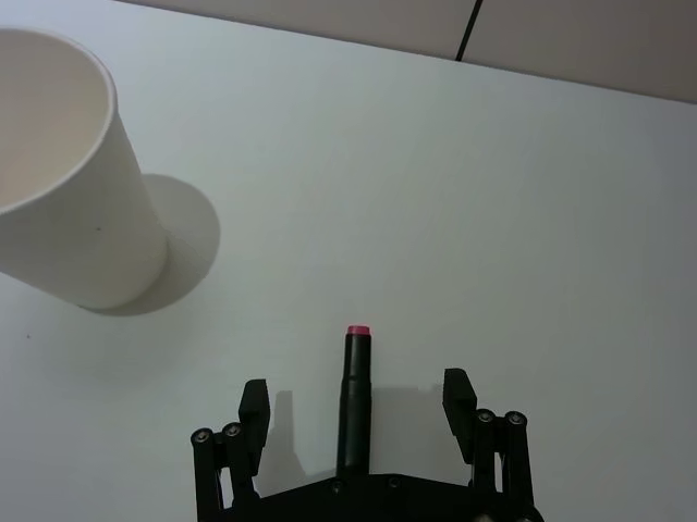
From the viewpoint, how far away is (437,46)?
0.328 meters

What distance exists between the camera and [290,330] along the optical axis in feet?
0.842

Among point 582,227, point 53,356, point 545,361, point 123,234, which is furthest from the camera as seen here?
point 582,227

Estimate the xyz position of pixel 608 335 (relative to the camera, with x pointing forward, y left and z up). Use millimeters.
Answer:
(283, -175, -49)

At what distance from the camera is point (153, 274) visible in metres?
0.245

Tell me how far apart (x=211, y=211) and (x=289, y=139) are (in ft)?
0.260

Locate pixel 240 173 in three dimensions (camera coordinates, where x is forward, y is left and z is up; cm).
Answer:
(29.5, 7.2, 6.1)

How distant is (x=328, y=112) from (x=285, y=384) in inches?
7.96

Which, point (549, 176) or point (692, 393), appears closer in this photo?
point (692, 393)

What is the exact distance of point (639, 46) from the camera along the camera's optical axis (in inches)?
11.78

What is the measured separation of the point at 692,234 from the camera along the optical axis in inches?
12.73

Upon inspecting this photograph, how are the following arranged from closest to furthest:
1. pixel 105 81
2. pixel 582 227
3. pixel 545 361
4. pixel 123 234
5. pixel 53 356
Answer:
pixel 105 81
pixel 123 234
pixel 53 356
pixel 545 361
pixel 582 227

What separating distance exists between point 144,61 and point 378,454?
327mm

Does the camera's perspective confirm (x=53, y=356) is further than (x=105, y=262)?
Yes

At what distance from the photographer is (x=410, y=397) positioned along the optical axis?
251 millimetres

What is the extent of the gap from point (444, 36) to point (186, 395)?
0.304 meters

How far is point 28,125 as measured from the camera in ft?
0.617

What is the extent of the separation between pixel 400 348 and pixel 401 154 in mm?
145

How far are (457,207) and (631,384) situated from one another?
0.160m

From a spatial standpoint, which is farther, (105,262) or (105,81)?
(105,262)

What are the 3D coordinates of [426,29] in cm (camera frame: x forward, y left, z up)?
(31.7, -6.0, 17.3)

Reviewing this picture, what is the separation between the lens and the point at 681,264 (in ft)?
1.022

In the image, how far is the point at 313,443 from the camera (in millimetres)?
234
